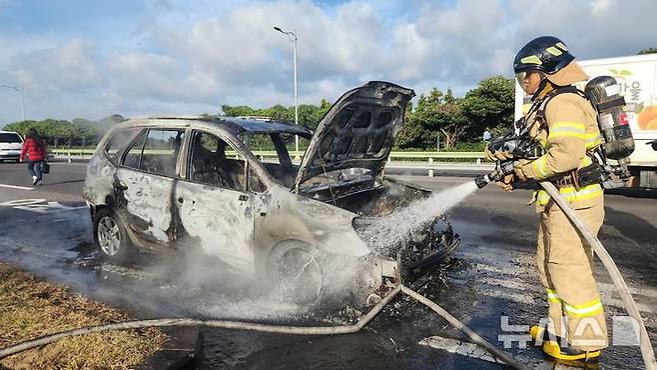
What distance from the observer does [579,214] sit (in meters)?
3.22

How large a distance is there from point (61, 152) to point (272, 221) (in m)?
38.4

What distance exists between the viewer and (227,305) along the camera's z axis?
4426mm

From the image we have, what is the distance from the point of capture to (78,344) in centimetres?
346

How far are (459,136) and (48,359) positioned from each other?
28.9 m

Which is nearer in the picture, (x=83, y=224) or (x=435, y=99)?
(x=83, y=224)

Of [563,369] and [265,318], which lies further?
[265,318]

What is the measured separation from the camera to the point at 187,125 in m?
5.20

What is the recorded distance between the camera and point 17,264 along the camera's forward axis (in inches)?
236

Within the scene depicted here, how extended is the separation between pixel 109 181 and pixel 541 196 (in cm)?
473

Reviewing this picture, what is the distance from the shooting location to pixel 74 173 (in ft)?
65.9

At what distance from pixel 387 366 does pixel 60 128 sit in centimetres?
5271

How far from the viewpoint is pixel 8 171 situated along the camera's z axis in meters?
21.2

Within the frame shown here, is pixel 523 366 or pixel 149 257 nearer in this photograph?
pixel 523 366

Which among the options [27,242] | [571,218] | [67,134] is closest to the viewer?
[571,218]

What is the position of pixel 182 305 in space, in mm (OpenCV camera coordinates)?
(-1354, 1114, 4500)

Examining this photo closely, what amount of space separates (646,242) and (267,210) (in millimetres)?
5436

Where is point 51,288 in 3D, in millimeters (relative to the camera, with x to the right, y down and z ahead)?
(-2816, 1050, 4941)

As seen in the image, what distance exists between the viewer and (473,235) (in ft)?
24.2

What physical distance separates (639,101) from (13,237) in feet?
41.0

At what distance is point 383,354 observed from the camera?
352 cm

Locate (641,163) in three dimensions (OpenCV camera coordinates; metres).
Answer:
(6.76, -0.46, 10.49)

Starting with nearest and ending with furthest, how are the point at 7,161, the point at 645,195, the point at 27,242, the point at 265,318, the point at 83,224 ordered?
the point at 265,318, the point at 27,242, the point at 83,224, the point at 645,195, the point at 7,161
